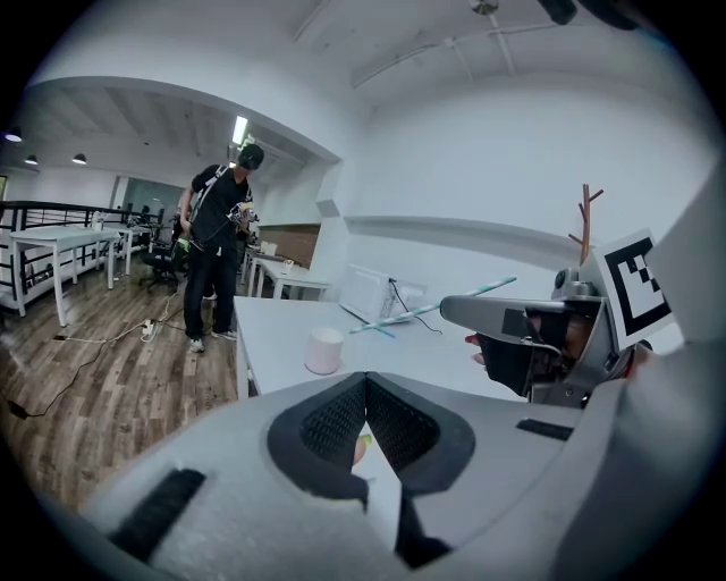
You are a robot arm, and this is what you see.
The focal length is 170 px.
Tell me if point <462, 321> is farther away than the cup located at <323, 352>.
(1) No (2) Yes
1
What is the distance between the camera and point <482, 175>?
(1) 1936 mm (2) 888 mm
2
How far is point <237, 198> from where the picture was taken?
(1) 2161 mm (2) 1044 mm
2
